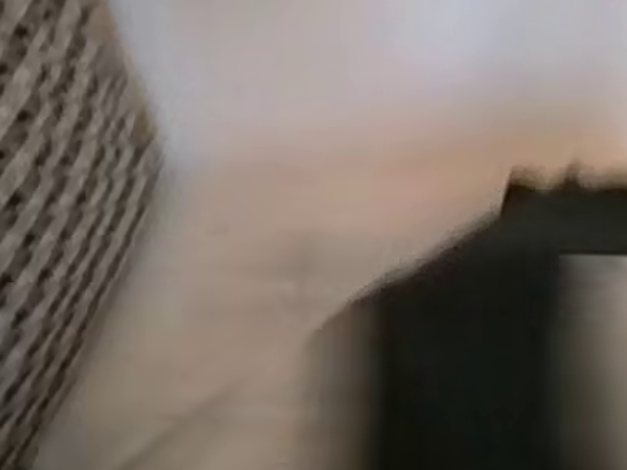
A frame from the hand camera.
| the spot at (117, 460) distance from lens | 431mm |
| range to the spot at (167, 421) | 449mm |
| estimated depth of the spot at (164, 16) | 544mm |
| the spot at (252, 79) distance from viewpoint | 560mm |
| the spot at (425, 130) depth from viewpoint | 576mm |
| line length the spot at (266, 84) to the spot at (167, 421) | 211mm |
